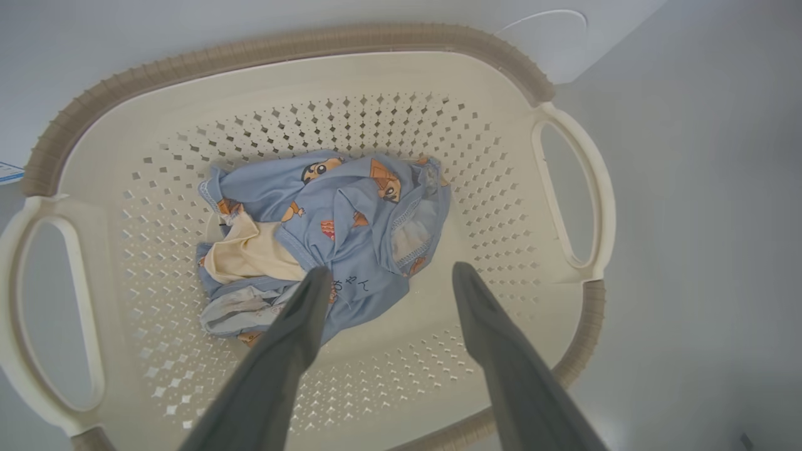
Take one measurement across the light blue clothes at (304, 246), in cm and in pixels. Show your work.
Actual size ≈ 19.4 cm
Opposite edges: (196, 251), (438, 242)
Size in pixels = √((438 − 196)² + (251 − 242)²) = 242 px
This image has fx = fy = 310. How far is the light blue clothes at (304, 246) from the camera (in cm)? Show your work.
Depth = focal length × actual size / size in pixels = 310 × 19.4 / 242 = 24.9 cm
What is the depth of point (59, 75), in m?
0.15
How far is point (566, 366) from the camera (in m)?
0.17
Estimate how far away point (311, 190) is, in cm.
25.0
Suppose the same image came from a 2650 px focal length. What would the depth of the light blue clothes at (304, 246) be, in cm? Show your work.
Depth = focal length × actual size / size in pixels = 2650 × 19.4 / 242 = 212.4 cm
